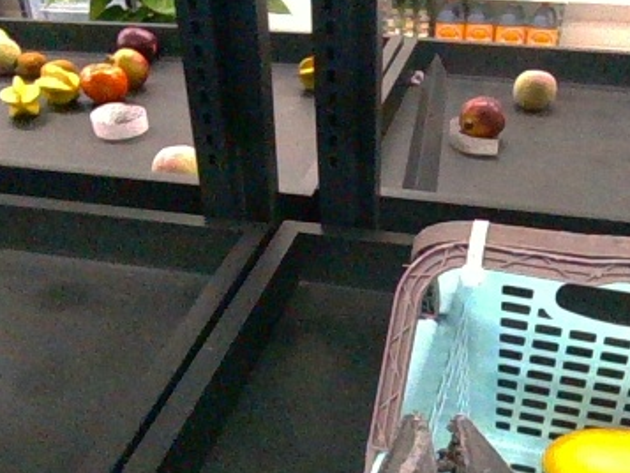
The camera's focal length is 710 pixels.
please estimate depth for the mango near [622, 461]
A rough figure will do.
Around 512 mm.
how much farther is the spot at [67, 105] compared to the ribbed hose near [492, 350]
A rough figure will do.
I'd need a view that shows the ribbed hose, and this one doesn't.
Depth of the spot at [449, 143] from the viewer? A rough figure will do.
Around 1220 mm.
